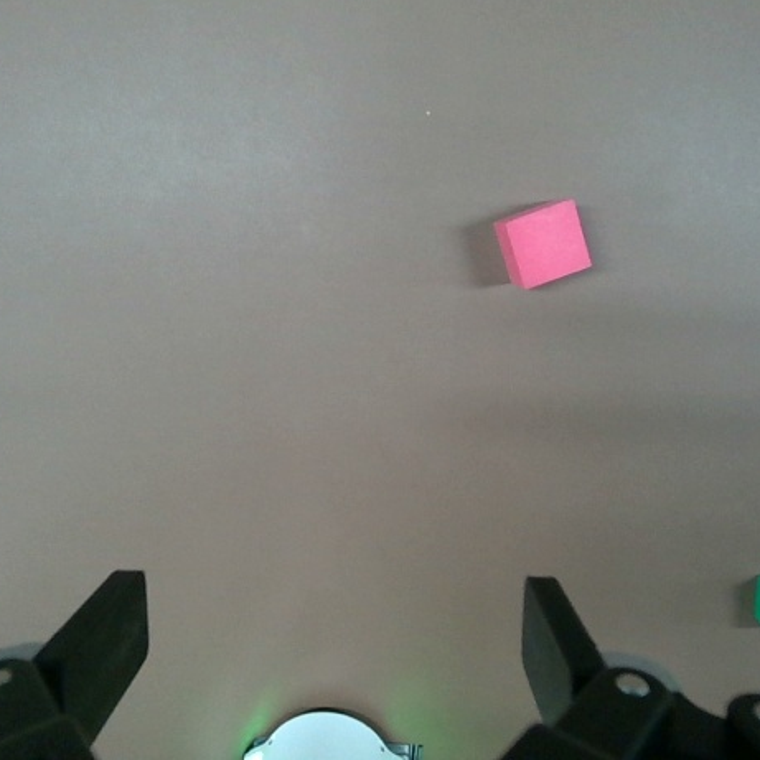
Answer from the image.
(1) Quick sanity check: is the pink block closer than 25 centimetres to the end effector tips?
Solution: no
